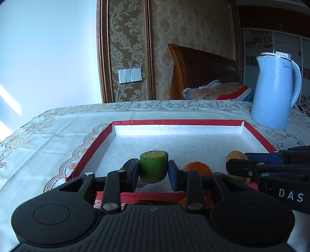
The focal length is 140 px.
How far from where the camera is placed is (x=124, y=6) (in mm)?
697

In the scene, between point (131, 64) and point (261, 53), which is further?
point (131, 64)

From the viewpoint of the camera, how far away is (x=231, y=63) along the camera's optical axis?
1979 mm

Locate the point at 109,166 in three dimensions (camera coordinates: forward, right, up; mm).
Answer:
(233, -74, -63)

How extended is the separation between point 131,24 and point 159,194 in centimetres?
102.1

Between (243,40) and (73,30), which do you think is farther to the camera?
(243,40)

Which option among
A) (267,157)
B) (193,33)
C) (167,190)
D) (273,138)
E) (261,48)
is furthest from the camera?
(261,48)

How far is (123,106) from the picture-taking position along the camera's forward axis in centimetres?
56.9

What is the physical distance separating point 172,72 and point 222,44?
1.322 metres

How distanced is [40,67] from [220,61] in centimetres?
199.6

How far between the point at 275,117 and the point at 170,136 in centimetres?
33.7

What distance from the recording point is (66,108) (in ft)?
1.945

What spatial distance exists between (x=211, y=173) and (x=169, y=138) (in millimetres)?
147

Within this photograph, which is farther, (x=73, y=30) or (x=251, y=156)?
(x=73, y=30)

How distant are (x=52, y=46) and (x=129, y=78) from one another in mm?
549

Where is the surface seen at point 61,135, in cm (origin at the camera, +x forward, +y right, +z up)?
(34.3, -25.5, -1.8)

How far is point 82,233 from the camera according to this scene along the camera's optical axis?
4.0 centimetres

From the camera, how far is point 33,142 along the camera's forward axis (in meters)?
0.305

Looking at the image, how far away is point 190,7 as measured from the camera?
3.730 ft

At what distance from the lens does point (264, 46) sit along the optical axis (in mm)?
2174

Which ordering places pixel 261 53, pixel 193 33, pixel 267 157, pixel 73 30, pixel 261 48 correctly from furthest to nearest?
pixel 261 48 → pixel 193 33 → pixel 73 30 → pixel 261 53 → pixel 267 157

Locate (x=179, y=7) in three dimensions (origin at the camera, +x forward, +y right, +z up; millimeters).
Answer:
(1051, 263, 1208)

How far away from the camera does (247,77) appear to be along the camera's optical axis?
9.209 ft
